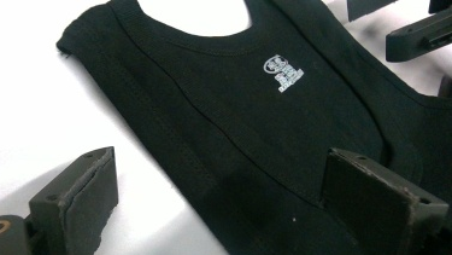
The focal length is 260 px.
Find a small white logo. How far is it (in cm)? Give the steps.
Pixel: (281, 73)
Edge pixels: (271, 56), (293, 84)
Span in the image = √((293 - 271)² + (84 - 56)²) = 36 px
Real span ≈ 2.4 cm
Distance from the camera = focal length · real span / span in the image = 260 · 2.4 / 36 = 17.3 cm
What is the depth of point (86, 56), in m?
0.129
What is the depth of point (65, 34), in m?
0.130
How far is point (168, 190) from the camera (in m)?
0.114
